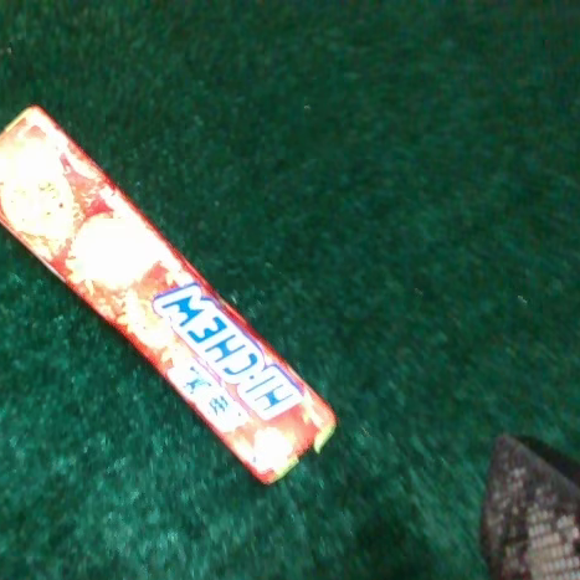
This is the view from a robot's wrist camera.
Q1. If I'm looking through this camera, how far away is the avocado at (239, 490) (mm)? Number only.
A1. avocado not visible

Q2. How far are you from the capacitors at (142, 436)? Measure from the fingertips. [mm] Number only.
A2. not in the image

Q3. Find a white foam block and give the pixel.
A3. not in frame

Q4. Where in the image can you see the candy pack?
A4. (149, 292)

